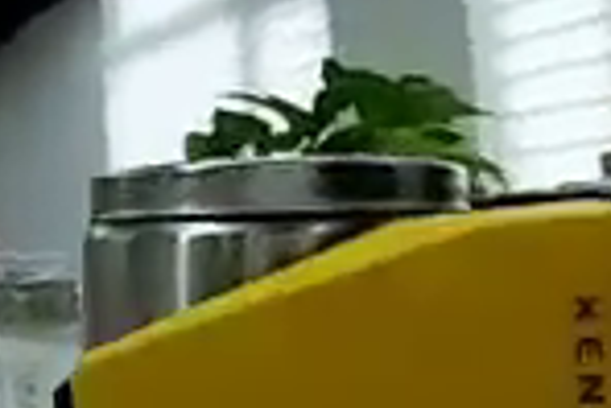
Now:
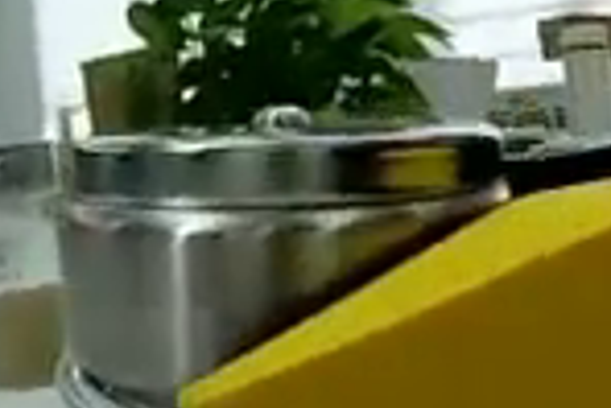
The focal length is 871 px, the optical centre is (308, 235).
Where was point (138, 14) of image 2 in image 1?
[194, 144]
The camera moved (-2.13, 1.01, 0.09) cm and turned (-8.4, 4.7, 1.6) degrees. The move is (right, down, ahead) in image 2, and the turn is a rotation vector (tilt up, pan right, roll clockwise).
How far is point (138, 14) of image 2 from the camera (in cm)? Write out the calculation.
In image 1: (194, 144)
Lens distortion: too large to triangulate
Depth ≈ 105.2 cm
